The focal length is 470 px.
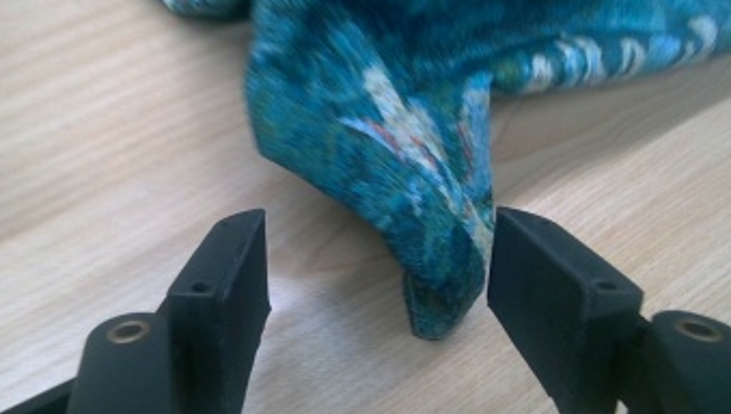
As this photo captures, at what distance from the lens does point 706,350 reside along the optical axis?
0.063 m

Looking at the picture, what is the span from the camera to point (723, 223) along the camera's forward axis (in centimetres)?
16.3

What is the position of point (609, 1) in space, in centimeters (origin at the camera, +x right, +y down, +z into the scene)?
(8.3, -7.0, 16.8)

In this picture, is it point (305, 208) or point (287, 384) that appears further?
point (305, 208)

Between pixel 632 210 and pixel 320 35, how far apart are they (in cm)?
11.8

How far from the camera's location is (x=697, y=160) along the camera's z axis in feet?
0.569

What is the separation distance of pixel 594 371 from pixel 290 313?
8.1 cm

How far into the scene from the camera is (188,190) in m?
0.146

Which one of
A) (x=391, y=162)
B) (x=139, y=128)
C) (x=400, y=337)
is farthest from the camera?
(x=139, y=128)

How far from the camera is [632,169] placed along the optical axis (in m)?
0.169

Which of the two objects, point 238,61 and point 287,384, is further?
point 238,61

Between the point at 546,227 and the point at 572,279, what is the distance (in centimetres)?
1.9

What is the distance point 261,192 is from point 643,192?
12.8 cm

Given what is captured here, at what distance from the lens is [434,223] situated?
0.379ft

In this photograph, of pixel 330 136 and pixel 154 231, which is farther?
pixel 154 231

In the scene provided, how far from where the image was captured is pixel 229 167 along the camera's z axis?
0.498ft

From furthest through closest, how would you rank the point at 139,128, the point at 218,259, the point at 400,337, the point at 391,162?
1. the point at 139,128
2. the point at 400,337
3. the point at 391,162
4. the point at 218,259

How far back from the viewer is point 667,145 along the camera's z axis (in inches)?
6.88

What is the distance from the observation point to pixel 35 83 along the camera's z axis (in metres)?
0.160

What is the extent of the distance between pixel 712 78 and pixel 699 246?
75 millimetres

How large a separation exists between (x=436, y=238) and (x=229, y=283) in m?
0.059

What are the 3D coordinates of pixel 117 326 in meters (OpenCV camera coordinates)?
(-0.036, 0.017, 0.065)

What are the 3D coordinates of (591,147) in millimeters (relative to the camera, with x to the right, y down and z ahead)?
(79, -21, 171)
